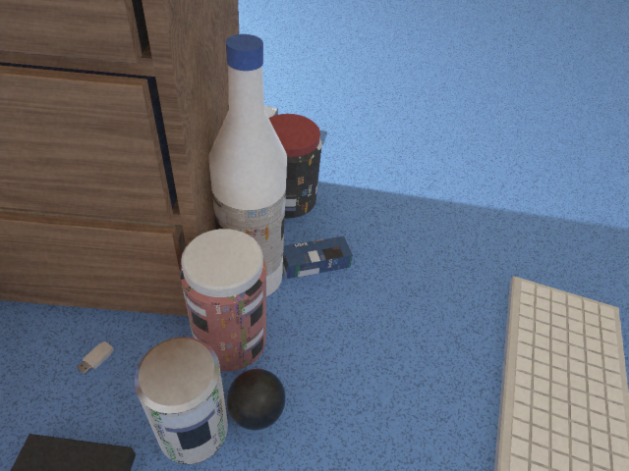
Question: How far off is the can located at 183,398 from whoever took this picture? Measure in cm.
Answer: The camera sees the can located at 183,398 at a depth of 36 centimetres.

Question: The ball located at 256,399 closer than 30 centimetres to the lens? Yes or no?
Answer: No

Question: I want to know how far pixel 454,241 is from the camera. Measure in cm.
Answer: The camera sees pixel 454,241 at a depth of 67 centimetres.

